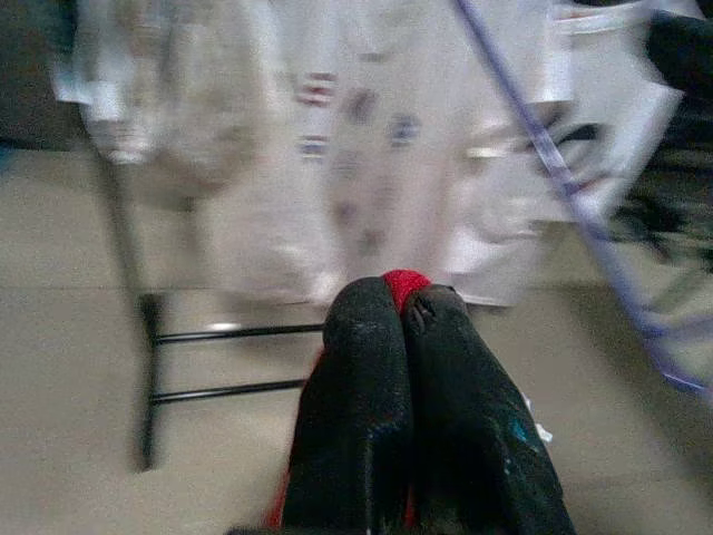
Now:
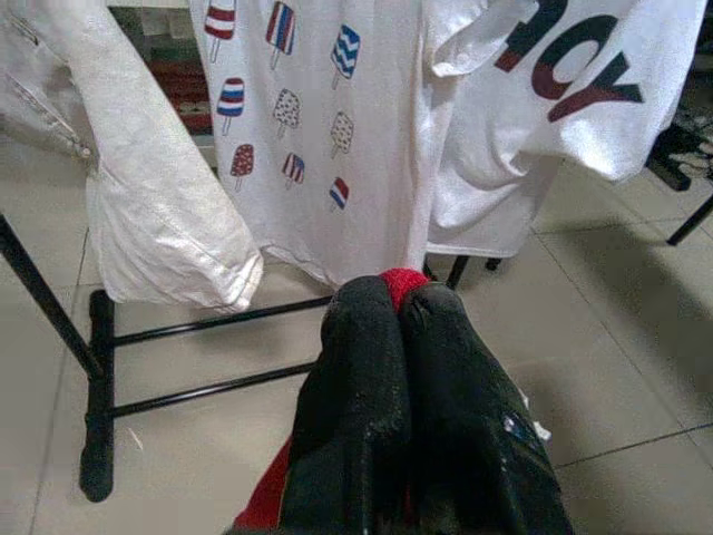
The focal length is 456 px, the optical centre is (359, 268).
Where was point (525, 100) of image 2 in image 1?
[534, 178]
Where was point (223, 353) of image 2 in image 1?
[256, 360]
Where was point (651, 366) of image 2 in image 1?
[625, 411]
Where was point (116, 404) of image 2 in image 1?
[161, 392]
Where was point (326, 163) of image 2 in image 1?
[372, 211]
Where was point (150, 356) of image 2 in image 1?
[193, 355]
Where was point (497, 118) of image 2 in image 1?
[510, 188]
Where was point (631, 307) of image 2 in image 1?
[610, 359]
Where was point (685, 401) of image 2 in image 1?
[653, 445]
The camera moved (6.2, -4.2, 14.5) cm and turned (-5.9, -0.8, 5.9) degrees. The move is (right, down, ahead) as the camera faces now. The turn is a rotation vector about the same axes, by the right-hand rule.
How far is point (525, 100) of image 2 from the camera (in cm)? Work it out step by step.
In image 1: (534, 178)
Lens distortion: small
Without the rotation = (534, 178) rotated by (5.9, 0.8, -5.9) degrees = (533, 109)
Disparity in y = 109 − 100 = 9 px, too small to triangulate
Depth ≈ 51.4 cm
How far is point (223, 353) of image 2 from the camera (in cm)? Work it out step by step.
In image 1: (256, 360)
Lens distortion: small
Without the rotation = (256, 360) rotated by (5.9, 0.8, -5.9) degrees = (272, 321)
Disparity in x = 272 − 223 = 49 px
Pixels from centre = 272 − 359 = -87 px
Depth = (focal length × move right − pixels from centre × move ahead) ÷ disparity = (456 × 6.2 − (-87) × 14.5) ÷ 49 = (2827.2 − (-1261.5)) ÷ 49 = 4088.7 ÷ 49 = 83.4 cm
